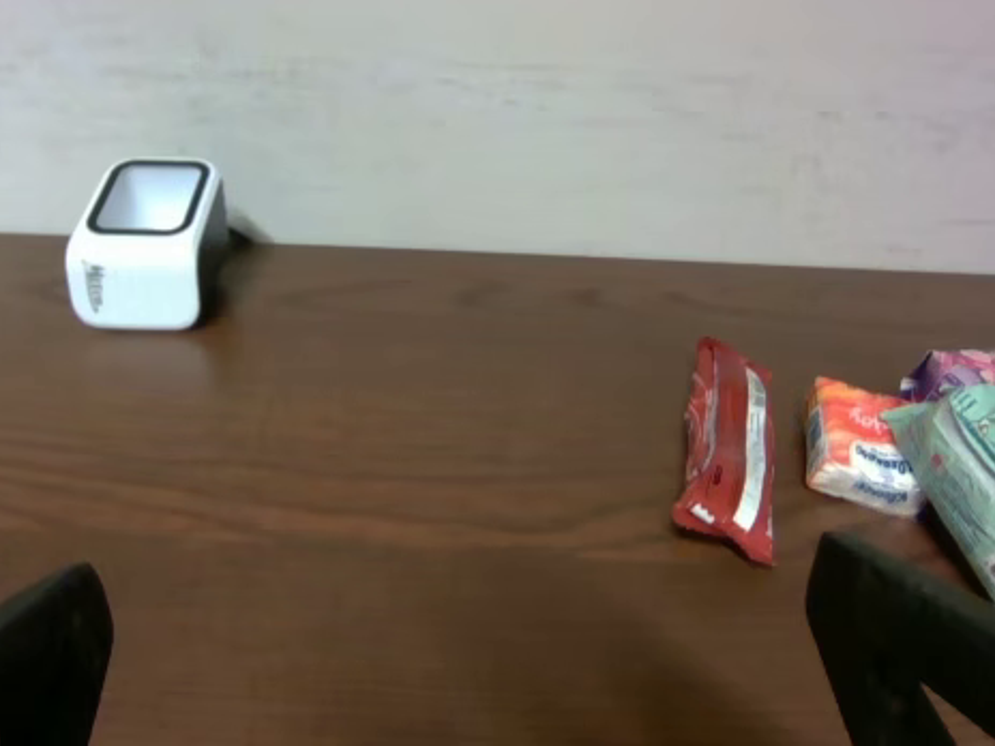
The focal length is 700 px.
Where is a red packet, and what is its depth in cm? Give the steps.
Location: (730, 466)
Opposite edges: (689, 451), (773, 451)
Size in the image = 773 - 689 = 84 px
Actual size ~ 4.2 cm
Distance = focal length * actual size / size in the image = 700 * 4.2 / 84 = 35.0 cm
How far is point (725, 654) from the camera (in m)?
0.279
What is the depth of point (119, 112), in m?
0.564
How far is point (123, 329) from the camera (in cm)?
48.0
